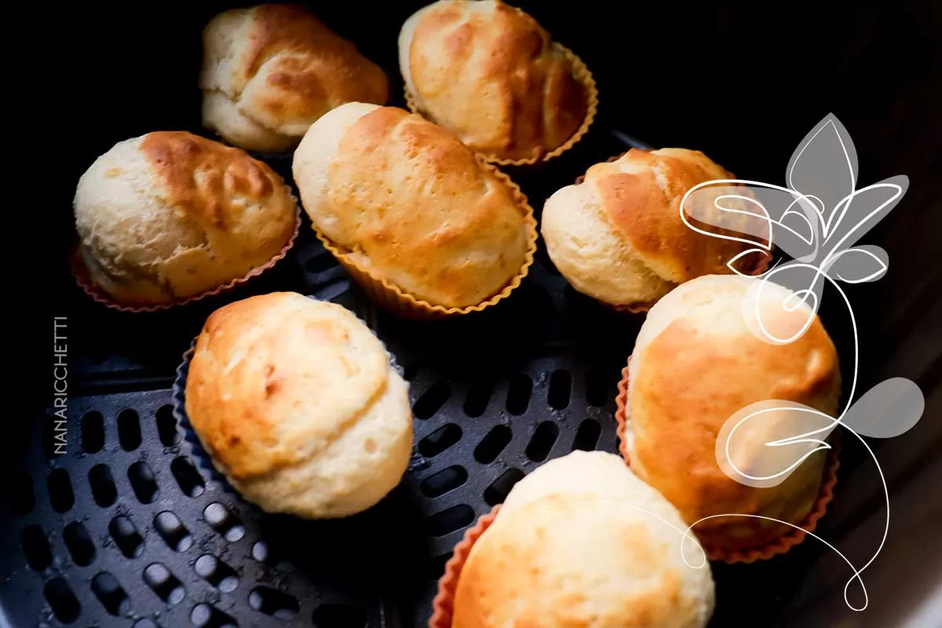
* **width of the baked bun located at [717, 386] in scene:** 59 millimeters.
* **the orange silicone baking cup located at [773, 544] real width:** 64 millimeters.
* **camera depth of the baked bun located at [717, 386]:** 265 millimeters.
